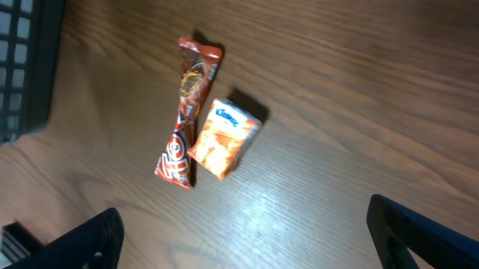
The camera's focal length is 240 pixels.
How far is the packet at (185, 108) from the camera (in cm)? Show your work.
Real span ≈ 16.4 cm
Endpoints: (168, 180), (201, 45)
Span in pixels = √((201 - 168)² + (180 - 45)²) = 139 px
Depth = focal length × real span / span in pixels = 240 × 16.4 / 139 = 28.3 cm
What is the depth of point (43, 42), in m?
0.36
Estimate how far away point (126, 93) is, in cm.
33.8
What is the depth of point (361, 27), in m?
0.22
